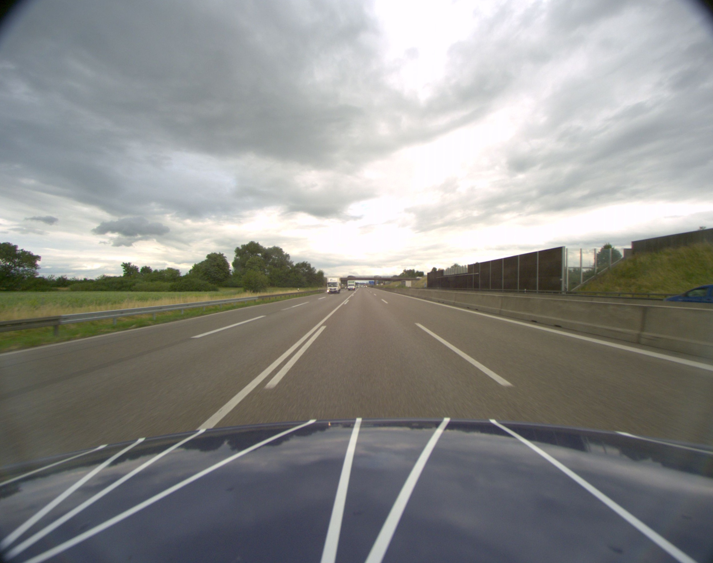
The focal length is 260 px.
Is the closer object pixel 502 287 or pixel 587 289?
pixel 587 289

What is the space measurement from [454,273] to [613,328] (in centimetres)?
7402

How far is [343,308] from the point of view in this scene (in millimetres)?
18328

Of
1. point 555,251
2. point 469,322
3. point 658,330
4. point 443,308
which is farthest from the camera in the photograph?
point 555,251

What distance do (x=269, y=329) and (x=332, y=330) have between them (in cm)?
265

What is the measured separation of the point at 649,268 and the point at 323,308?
40177mm

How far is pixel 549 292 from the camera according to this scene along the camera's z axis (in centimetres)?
3760

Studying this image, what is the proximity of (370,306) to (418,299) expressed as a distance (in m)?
7.78

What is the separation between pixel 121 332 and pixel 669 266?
48.4 m

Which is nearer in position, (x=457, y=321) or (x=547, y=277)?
(x=457, y=321)

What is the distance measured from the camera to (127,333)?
1012 centimetres

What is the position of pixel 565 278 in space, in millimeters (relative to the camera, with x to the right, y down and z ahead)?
(28412, -366, 34987)

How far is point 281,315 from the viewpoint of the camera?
1526cm

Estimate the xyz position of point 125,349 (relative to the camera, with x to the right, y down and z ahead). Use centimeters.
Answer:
(-653, 193, 737)

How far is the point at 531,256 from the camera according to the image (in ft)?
138

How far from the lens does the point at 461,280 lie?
7140 cm

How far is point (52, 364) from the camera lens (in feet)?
20.1

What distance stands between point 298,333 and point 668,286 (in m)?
38.6

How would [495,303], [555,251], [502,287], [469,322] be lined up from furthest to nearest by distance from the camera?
1. [502,287]
2. [555,251]
3. [495,303]
4. [469,322]

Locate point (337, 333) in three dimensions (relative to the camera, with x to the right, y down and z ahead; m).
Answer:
(-0.64, 1.81, 9.00)

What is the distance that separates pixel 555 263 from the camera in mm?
36529

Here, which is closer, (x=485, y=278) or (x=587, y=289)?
(x=587, y=289)

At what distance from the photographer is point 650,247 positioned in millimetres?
34370
